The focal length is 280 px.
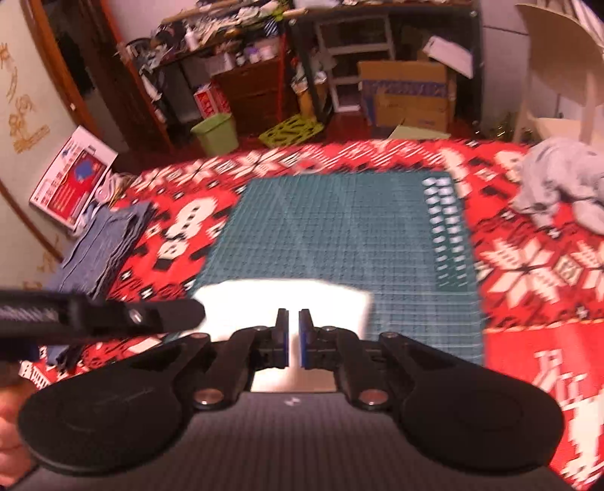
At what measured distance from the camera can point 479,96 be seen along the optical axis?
106.9 centimetres

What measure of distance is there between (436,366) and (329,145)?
0.43 metres

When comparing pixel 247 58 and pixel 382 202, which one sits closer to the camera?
pixel 382 202

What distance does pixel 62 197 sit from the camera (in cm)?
112.4

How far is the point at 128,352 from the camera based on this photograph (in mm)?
265

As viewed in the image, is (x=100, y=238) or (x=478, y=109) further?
(x=478, y=109)

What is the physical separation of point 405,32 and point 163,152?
1.99 meters

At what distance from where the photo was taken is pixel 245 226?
35.8cm

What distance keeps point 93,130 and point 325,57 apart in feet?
4.95

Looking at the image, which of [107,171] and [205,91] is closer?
[107,171]

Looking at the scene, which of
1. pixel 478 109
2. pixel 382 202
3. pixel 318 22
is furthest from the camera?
pixel 318 22

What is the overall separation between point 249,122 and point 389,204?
1.67 m

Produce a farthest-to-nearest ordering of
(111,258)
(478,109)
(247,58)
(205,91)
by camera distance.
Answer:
(205,91), (247,58), (478,109), (111,258)

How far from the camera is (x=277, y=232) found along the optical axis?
1.099 feet

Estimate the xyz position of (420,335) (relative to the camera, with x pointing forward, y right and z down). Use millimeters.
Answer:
(206, 106, 73)

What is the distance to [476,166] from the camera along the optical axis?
0.32 m

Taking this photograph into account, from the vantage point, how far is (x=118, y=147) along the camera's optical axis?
8.195ft

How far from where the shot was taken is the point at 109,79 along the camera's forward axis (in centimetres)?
184.9

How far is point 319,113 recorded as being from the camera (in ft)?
4.92

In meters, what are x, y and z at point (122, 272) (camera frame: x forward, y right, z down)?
(0.368, -0.256, 0.039)

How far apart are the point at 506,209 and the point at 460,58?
1.32m

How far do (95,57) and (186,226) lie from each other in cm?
274.5

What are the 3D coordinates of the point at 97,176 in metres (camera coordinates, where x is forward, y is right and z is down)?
(1.304, -1.122, -0.405)
